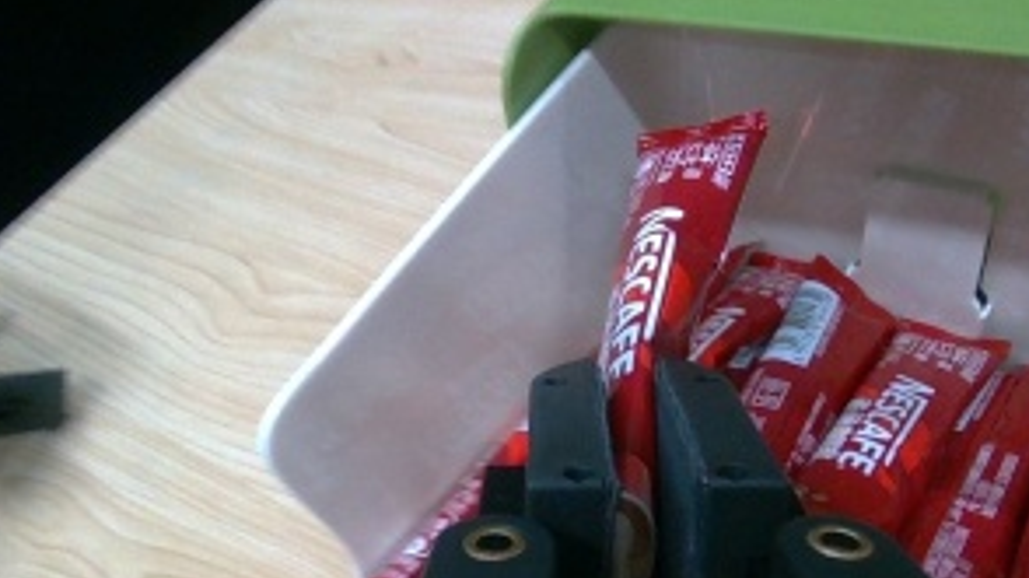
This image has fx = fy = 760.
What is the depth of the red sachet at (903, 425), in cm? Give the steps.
True size: about 2.0 cm
Opposite edges: (854, 392), (935, 447)
Size in pixels = sqrt((935 - 854)^2 + (447 - 392)^2) = 98 px
Depth = focal length * true size / size in pixels = 760 * 2.0 / 98 = 15.5 cm
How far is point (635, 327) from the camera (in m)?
0.110
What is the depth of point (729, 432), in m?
0.084
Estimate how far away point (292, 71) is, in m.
0.438
